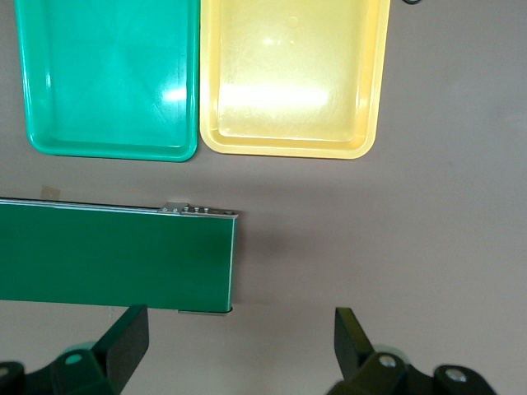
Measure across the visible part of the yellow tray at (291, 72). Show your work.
Physical size: about 26.3 cm
Edges: (201, 79), (380, 79)
Size in pixels = 380 - 201 = 179 px
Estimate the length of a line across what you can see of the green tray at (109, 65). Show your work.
Physical size: about 25.1 cm
Edges: (22, 80), (197, 80)
Size in pixels = 197 - 22 = 175 px
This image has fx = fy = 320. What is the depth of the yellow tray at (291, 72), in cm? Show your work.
Depth = focal length * physical size / size in pixels = 320 * 26.3 / 179 = 47.0 cm
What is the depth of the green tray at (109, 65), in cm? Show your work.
Depth = focal length * physical size / size in pixels = 320 * 25.1 / 175 = 45.9 cm
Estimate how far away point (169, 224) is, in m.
0.458
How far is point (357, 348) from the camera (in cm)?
11.5
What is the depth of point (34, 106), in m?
0.470
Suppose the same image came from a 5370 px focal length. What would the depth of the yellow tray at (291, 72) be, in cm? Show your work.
Depth = focal length * physical size / size in pixels = 5370 * 26.3 / 179 = 789.0 cm
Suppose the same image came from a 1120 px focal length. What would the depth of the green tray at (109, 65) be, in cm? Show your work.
Depth = focal length * physical size / size in pixels = 1120 * 25.1 / 175 = 160.6 cm
